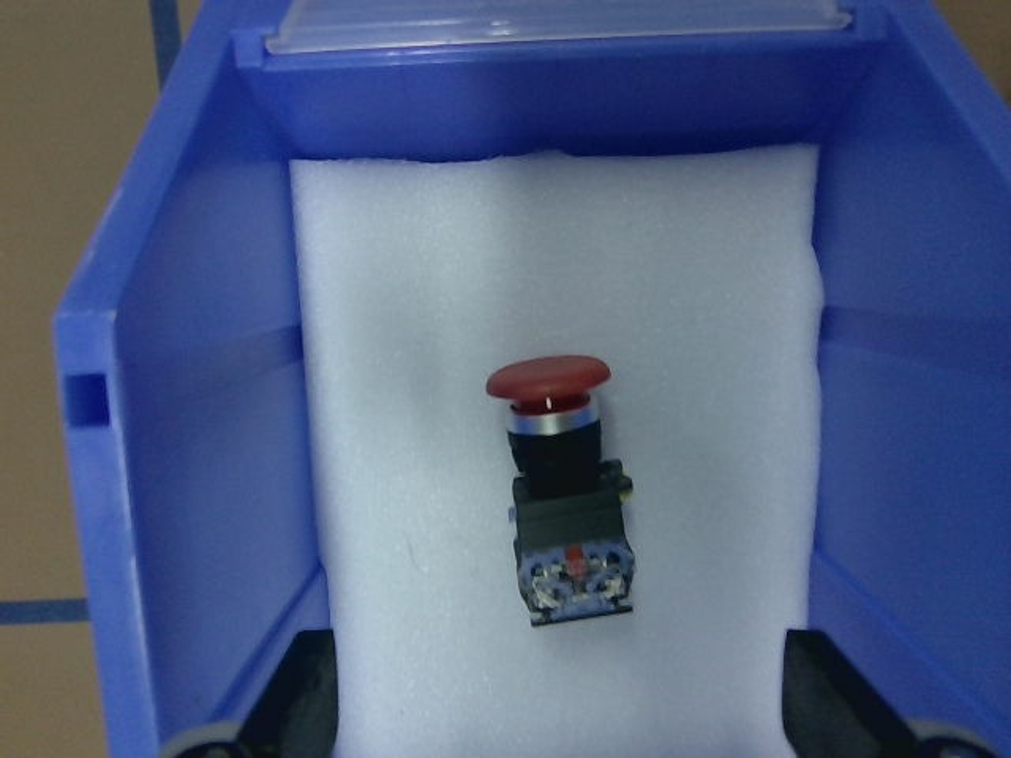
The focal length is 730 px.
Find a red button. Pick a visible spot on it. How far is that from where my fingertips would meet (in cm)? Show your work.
Where the fingertips would meet: pixel (566, 644), depth ≈ 16.0 cm
Red button: pixel (542, 386), depth ≈ 21.0 cm
Ahead = object depth − fingertip depth = 21.0 − 16.0 = 5.0 cm
Right of the fingertips ≈ -0.3 cm
Down from the fingertips ≈ -5.6 cm
Distance = √(ahead² + right² + down²) = √(5.0² + (-0.3)² + (-5.6)²) = 7.5 cm
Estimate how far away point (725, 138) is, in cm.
23.2
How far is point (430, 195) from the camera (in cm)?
23.6
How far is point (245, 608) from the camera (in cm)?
19.5
